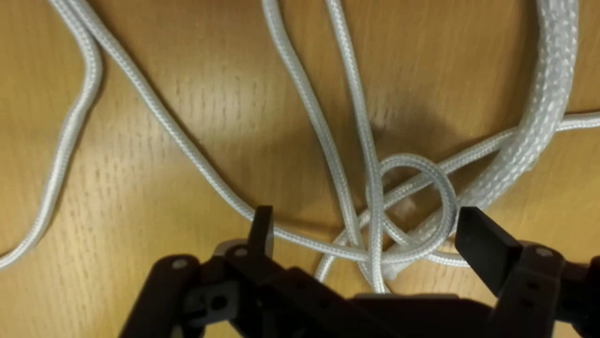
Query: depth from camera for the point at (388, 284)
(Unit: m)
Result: 0.199 m
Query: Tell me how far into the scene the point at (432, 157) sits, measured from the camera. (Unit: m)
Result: 0.172 m
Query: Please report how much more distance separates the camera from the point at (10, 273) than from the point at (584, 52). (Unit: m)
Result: 0.031 m
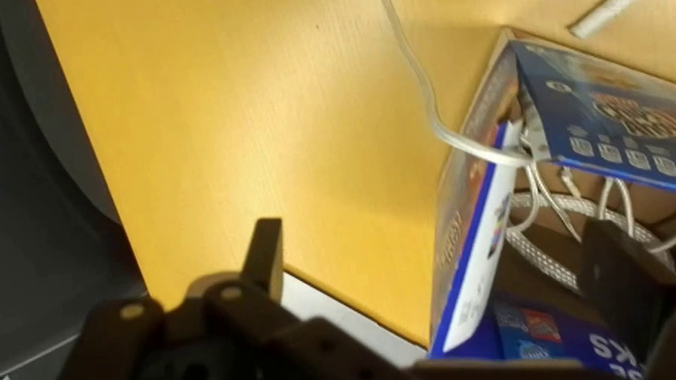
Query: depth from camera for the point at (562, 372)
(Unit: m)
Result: 0.098 m
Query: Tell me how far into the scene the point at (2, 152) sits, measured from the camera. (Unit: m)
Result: 0.631 m
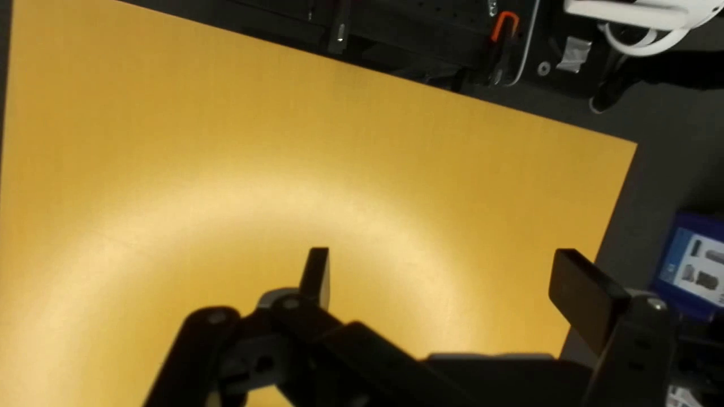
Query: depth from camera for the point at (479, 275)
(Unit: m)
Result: 0.696 m
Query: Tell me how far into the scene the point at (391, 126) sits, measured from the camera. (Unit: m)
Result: 0.608 m
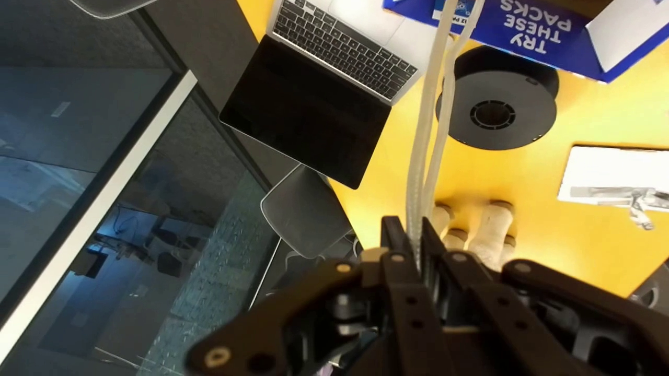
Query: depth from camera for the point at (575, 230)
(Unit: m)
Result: 0.991 m
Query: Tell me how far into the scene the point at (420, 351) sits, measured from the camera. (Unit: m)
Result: 0.078 m
